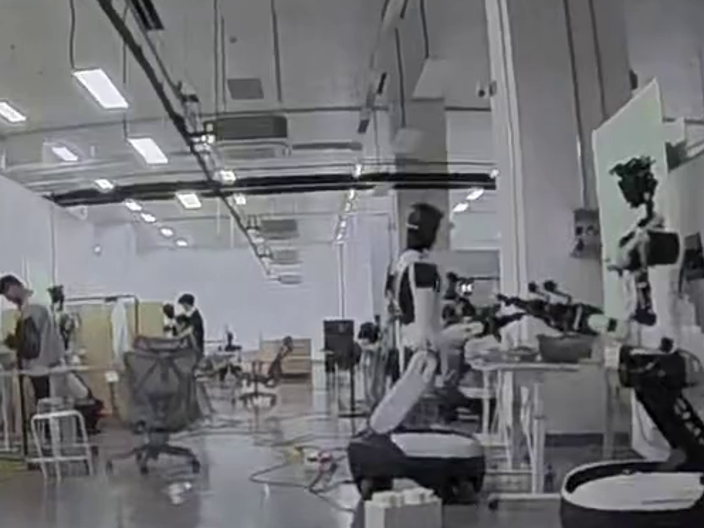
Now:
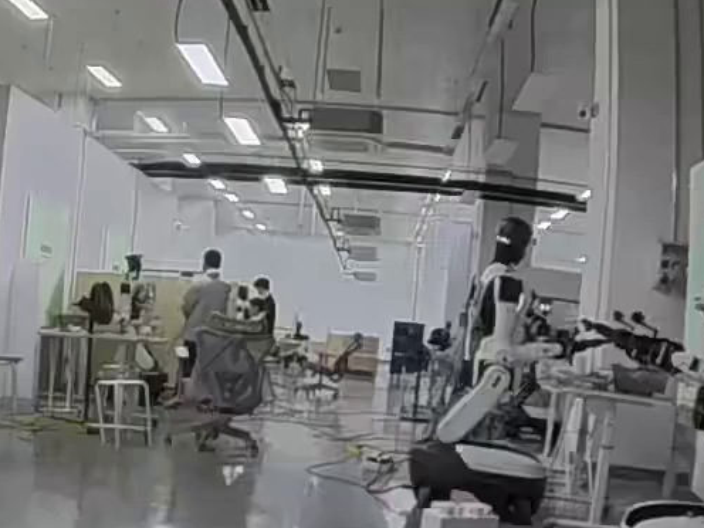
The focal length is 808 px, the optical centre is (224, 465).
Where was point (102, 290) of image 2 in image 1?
[28, 325]
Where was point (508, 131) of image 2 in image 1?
[412, 119]
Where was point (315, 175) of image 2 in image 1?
[228, 185]
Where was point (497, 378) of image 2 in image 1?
[424, 363]
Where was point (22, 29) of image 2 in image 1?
out of view
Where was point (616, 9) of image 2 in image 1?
out of view
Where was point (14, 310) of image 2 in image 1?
out of view
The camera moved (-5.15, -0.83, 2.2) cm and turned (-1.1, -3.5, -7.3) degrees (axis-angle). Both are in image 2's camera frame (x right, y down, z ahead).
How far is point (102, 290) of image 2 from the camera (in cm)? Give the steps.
Same point in image 1: (28, 325)
Lens distortion: small
Corrected for the turn = (28, 325) rotated by (1.1, 3.5, 7.3) degrees = (99, 290)
Disparity in x = 99 − 102 = -3 px, too small to triangulate
Depth by eye ≈ 615.8 cm
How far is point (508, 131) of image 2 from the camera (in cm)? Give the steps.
Same point in image 1: (412, 119)
Lens distortion: too large to triangulate
Depth by eye ≈ 696.4 cm
